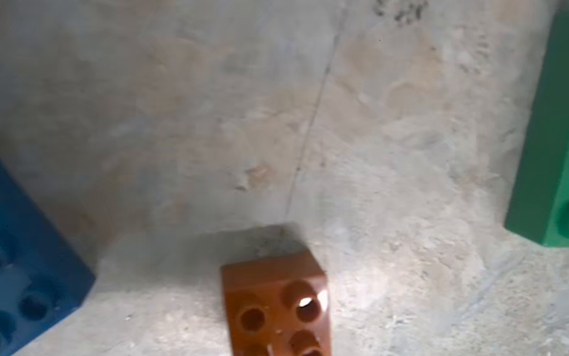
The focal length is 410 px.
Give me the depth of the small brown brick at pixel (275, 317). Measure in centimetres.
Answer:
11.9cm
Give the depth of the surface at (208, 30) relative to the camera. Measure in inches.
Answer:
4.9in
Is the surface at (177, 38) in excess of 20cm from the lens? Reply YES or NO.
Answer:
NO
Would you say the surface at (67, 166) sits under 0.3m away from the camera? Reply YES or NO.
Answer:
YES
